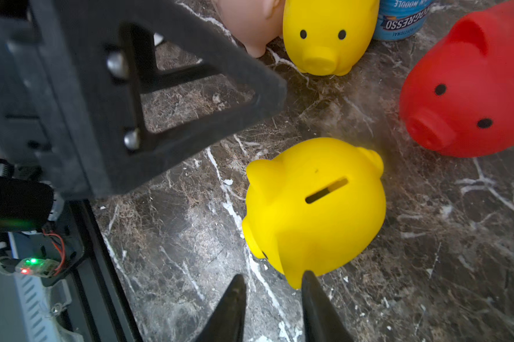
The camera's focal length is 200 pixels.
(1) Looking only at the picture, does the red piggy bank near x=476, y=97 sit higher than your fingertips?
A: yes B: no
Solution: A: yes
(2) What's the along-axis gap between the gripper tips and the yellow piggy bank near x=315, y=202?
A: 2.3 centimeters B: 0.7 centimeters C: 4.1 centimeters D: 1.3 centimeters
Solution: C: 4.1 centimeters
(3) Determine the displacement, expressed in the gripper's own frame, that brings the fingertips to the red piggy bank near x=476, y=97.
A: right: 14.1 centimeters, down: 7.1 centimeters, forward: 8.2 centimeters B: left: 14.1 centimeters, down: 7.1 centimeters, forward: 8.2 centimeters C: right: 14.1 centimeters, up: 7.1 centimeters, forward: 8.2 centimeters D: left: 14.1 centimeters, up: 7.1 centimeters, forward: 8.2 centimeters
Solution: C: right: 14.1 centimeters, up: 7.1 centimeters, forward: 8.2 centimeters
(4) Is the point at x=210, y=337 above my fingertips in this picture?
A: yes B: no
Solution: B: no
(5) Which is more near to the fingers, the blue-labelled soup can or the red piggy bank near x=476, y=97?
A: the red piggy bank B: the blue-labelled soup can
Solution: A: the red piggy bank
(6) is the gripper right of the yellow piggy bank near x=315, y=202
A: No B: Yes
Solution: A: No
